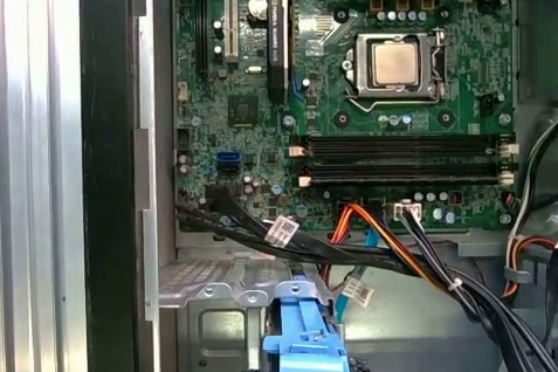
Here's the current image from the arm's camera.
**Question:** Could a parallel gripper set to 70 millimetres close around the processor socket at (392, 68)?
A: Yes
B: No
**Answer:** A

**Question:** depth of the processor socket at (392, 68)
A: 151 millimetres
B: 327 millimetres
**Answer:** B

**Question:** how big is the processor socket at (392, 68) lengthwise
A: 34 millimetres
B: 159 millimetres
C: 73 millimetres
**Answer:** C

